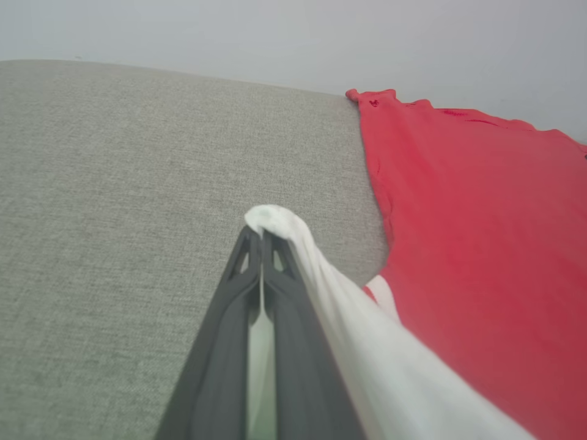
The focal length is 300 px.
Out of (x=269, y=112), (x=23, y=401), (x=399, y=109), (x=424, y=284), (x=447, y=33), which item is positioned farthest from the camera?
(x=447, y=33)

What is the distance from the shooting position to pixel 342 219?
0.183m

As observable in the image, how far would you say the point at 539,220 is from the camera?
21.7 cm

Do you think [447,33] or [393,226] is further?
[447,33]

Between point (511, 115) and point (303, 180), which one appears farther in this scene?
point (511, 115)

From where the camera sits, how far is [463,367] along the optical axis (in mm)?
132

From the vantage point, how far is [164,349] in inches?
4.63

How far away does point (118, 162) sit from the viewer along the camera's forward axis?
0.608 feet

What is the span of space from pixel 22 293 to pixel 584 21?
74.0 cm

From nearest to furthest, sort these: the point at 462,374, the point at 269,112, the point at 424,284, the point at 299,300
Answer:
the point at 299,300 → the point at 462,374 → the point at 424,284 → the point at 269,112

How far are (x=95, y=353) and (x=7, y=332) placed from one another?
1.49 inches

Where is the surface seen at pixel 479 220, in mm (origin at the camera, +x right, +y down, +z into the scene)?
(124, 0, 205)

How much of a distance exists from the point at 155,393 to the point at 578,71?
73.4 cm

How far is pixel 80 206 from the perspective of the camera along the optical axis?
0.514 ft

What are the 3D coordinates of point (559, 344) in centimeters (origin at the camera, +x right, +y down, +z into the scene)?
(12.9, 6.1, 14.8)

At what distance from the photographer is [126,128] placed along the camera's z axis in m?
0.214

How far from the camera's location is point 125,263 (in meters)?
0.139

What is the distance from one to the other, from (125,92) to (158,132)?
8.6 centimetres

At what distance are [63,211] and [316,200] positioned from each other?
14.3 centimetres

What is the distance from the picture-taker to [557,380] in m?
0.135

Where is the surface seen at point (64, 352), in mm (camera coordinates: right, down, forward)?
(-89, 52, 110)

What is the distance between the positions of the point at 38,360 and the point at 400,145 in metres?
0.274

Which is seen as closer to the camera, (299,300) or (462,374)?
(299,300)
